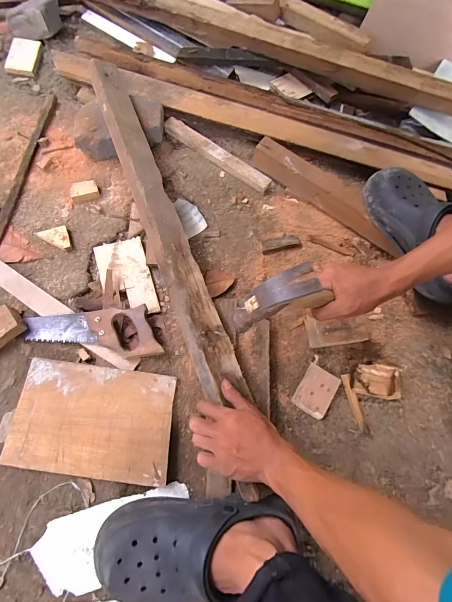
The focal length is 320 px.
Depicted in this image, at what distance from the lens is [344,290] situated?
43.9cm

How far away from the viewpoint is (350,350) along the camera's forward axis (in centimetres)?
63.9

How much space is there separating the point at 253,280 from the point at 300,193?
233mm

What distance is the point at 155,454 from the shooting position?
1.812 ft

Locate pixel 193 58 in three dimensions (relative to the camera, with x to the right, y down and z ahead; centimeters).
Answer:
(-8.6, -64.1, 78.2)

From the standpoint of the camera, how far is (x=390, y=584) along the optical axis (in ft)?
0.727

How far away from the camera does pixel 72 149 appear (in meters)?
0.719

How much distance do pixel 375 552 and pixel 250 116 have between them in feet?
2.668

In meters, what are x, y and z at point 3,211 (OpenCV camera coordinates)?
(-0.474, -0.193, 0.636)

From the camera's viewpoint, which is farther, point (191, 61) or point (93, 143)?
point (191, 61)

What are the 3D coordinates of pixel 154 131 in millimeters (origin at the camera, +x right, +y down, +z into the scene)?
(-162, -387, 683)

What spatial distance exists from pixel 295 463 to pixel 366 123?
0.741 meters

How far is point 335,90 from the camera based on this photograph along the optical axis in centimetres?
80.7

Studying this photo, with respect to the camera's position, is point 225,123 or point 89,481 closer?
point 89,481

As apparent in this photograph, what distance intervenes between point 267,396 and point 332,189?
0.437 metres

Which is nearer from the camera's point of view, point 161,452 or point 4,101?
point 161,452

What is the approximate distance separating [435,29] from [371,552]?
3.855 ft

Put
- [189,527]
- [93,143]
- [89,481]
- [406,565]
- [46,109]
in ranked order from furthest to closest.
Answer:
[46,109] → [93,143] → [89,481] → [189,527] → [406,565]

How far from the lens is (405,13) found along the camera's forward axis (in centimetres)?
81.9

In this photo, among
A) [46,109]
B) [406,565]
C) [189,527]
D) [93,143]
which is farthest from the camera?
[46,109]

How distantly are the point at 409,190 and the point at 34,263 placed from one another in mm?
751

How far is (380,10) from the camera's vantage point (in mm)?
818

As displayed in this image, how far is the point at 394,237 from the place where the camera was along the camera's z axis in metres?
0.612
